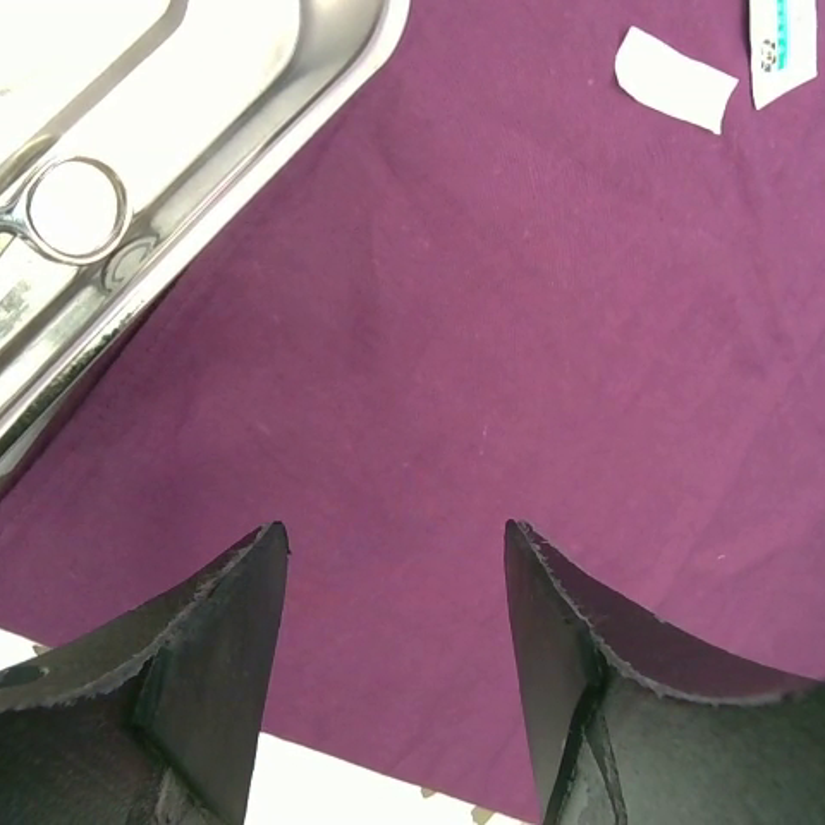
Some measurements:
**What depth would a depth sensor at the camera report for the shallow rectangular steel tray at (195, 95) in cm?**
Roughly 17.8 cm

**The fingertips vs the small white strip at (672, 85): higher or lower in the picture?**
Lower

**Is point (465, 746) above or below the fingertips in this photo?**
Below

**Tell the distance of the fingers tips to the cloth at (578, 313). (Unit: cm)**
Roughly 16.3 cm

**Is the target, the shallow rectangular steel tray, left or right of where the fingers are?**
Left

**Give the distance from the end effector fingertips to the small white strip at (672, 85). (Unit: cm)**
Roughly 23.4 cm

